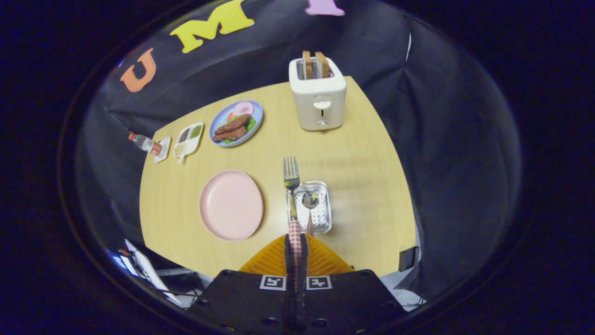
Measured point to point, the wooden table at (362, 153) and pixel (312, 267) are 0.354 meters apart.
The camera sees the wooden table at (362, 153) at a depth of 0.374 meters.
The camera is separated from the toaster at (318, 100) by 0.287 meters.
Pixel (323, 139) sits 0.405 meters from the camera.
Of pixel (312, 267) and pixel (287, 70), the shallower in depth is pixel (312, 267).
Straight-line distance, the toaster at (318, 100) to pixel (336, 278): 0.332 meters.
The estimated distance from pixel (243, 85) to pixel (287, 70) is 0.230 meters.
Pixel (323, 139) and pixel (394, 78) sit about 0.683 meters from each other.
